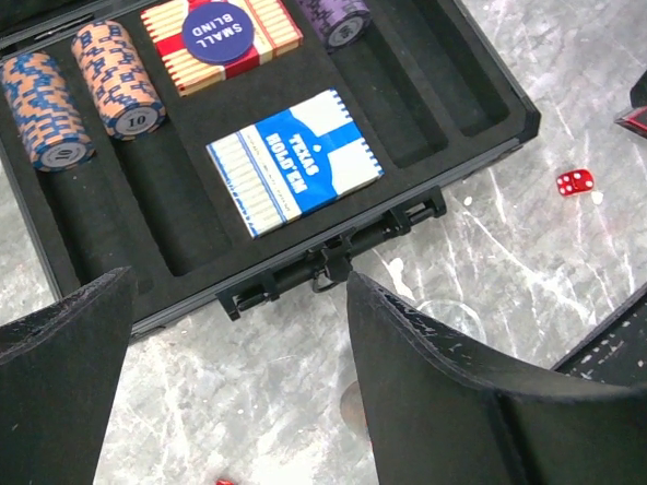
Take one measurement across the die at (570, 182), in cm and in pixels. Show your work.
Real span ≈ 2.8 cm
Edges: (558, 186), (593, 177)
Span in the image = √((593 − 558)² + (186 − 177)²) = 36 px
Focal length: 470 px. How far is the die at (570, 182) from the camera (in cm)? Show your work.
Depth = focal length × real span ÷ span in the image = 470 × 2.8 ÷ 36 = 36.6 cm
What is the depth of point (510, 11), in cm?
39.9
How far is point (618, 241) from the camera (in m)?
0.37
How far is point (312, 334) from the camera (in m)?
0.34
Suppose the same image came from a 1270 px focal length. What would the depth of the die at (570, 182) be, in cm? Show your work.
Depth = focal length × real span ÷ span in the image = 1270 × 2.8 ÷ 36 = 98.8 cm
